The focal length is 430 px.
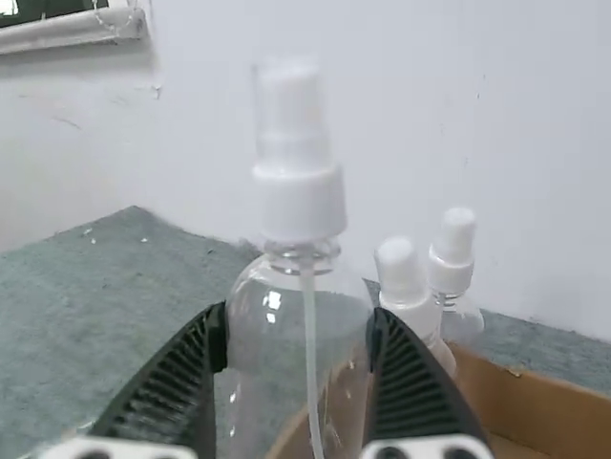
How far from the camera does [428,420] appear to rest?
8.3 cm

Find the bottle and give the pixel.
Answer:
(302,316)

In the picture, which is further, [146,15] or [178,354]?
[146,15]

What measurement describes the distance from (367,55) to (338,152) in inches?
3.70

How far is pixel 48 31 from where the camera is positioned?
0.580 metres

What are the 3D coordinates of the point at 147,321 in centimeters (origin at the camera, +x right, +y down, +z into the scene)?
(-15.7, 8.5, 40.3)

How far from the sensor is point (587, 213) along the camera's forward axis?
0.334 metres

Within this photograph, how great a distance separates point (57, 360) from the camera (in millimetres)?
355

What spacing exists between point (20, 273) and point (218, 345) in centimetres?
51.5

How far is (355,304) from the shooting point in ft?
0.382

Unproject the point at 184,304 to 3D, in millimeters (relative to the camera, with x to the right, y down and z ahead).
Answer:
(-130, 74, 428)

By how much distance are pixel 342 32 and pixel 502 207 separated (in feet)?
0.696

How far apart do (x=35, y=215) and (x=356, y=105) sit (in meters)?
0.744

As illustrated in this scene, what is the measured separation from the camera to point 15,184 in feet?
2.807

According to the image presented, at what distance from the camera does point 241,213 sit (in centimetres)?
54.3

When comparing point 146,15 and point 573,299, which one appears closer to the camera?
point 573,299

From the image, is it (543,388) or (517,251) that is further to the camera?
(517,251)

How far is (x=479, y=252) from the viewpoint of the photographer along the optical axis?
39.0 cm
